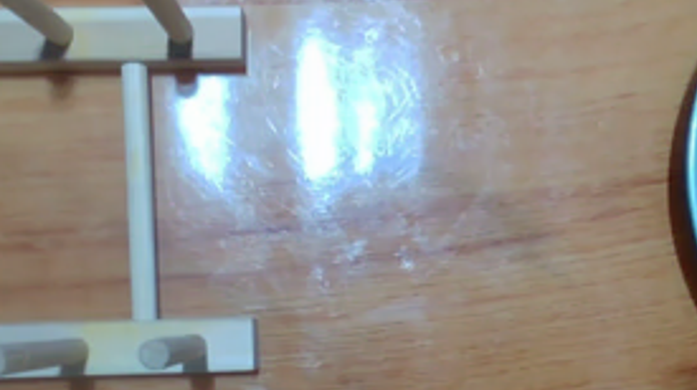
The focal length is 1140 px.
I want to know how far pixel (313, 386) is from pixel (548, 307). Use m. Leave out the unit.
0.092
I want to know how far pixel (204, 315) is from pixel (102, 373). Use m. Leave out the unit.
0.044
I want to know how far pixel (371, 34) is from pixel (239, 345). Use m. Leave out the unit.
0.125
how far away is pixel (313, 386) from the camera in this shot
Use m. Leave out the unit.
0.421
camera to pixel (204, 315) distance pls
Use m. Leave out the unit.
0.423
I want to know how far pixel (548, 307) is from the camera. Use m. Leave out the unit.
0.424
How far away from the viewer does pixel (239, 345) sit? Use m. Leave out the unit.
0.403
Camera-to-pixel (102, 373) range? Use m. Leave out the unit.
0.400
